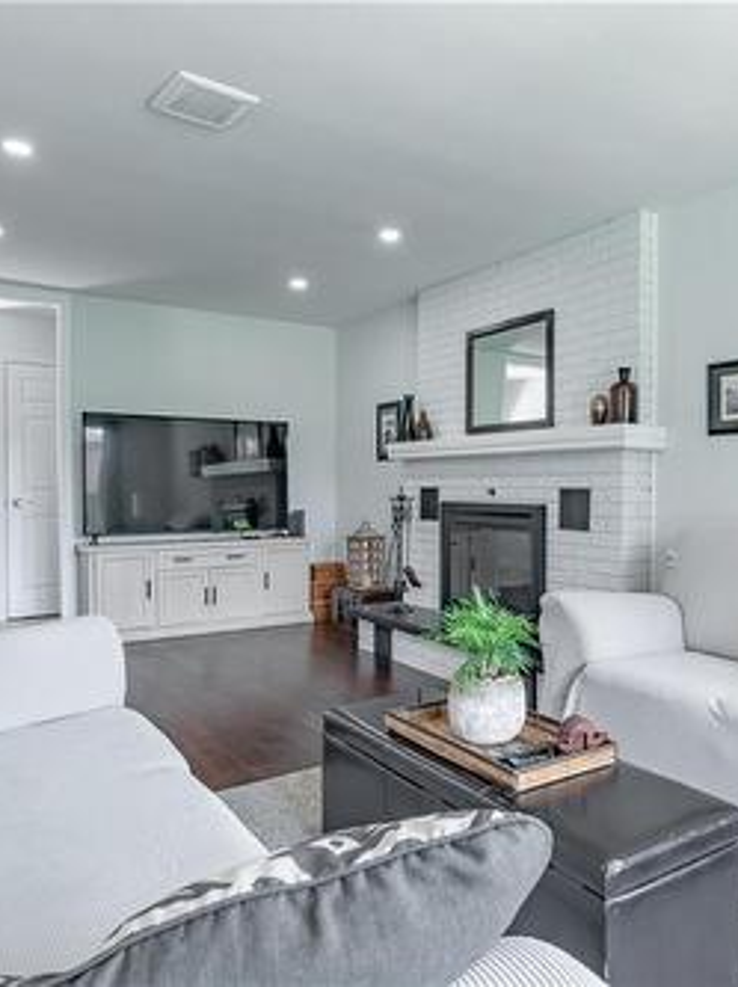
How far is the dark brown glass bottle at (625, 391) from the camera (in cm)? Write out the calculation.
Edges: (623, 366), (623, 424)
Real size ≈ 28.1 cm
Size in the image = 424 − 366 = 58 px
Focal length ≈ 760 px
Depth = focal length × real size ÷ size in the image = 760 × 28.1 ÷ 58 = 368.2 cm
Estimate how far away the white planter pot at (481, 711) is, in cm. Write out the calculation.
Edges: (445, 711), (527, 711)
Real size ≈ 19.3 cm
Size in the image = 527 − 445 = 82 px
Depth = focal length × real size ÷ size in the image = 760 × 19.3 ÷ 82 = 178.9 cm
